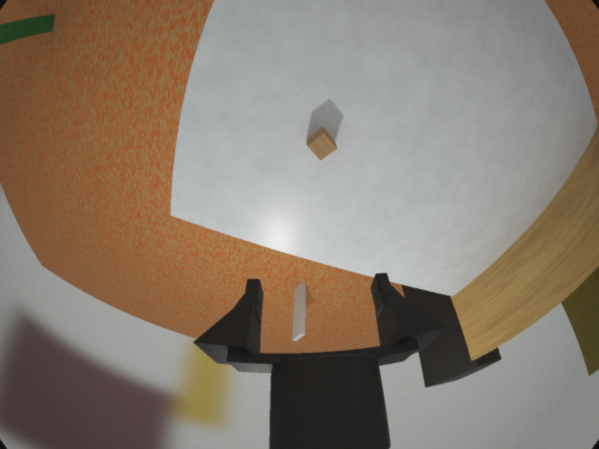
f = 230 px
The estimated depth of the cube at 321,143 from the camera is 38 cm.
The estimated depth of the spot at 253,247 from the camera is 195 cm.
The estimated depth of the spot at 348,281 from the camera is 226 cm.
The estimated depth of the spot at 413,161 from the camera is 43 cm.
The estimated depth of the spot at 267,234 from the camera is 58 cm.
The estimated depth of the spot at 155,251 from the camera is 205 cm.
